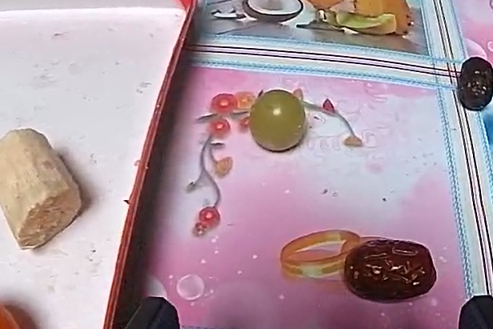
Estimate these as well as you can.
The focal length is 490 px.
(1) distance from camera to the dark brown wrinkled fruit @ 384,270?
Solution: 16.6 cm.
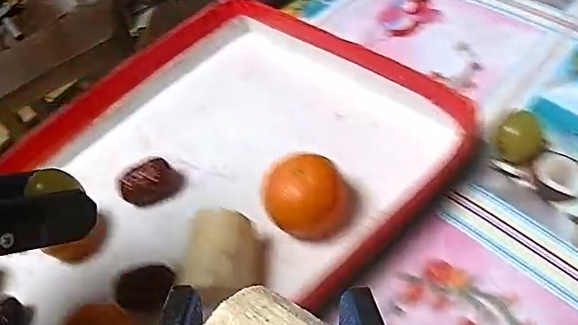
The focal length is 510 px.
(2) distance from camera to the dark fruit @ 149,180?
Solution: 26.3 cm.
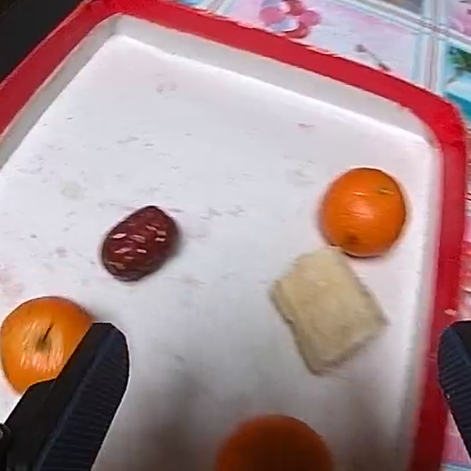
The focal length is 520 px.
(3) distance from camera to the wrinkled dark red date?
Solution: 18.6 cm.
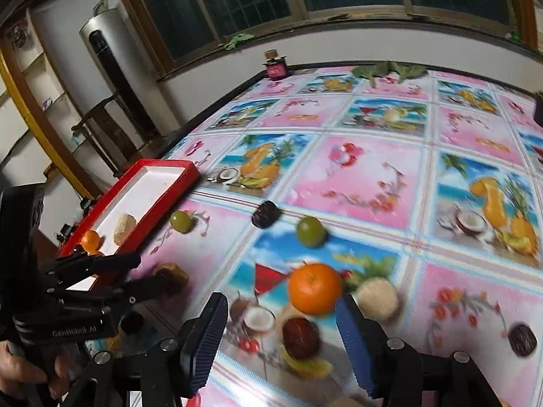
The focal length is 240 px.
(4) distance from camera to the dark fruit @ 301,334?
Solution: 14.2 cm.
